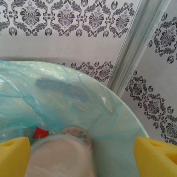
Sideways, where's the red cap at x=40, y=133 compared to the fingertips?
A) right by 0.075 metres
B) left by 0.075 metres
B) left by 0.075 metres
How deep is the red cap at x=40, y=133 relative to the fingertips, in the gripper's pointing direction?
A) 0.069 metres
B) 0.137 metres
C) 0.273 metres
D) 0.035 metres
B) 0.137 metres
